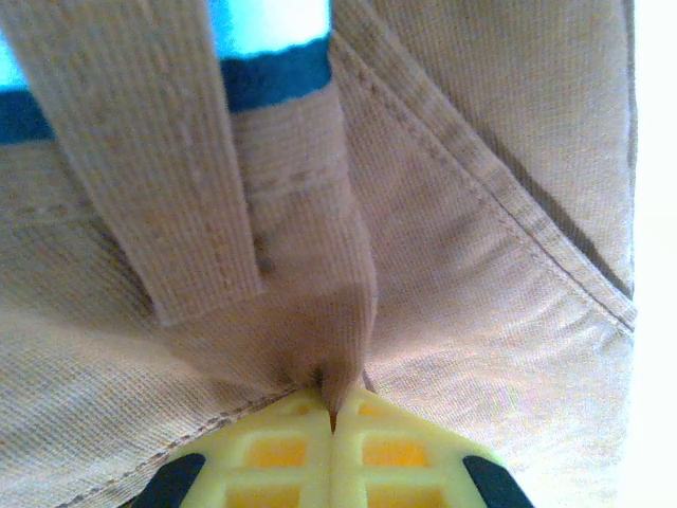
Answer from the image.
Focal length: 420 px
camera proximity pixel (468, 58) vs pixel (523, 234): Pixel (468, 58).
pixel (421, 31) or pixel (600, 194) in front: Pixel (421, 31).
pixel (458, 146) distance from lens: 3 inches.
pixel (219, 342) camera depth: 3 inches.
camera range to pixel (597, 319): 5 inches.
